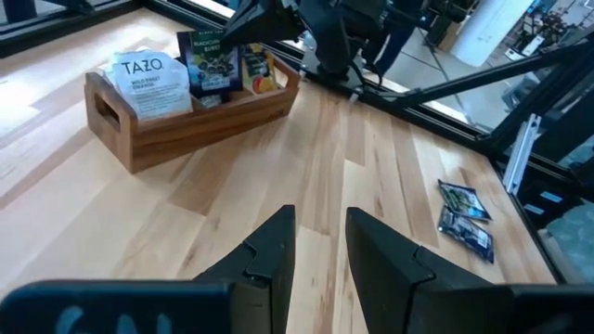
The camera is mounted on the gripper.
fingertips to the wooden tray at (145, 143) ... 224 millimeters.
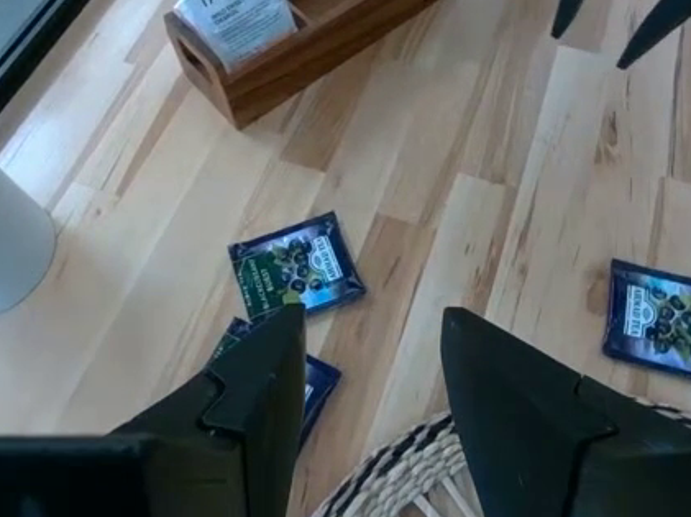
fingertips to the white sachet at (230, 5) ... 327 millimeters.
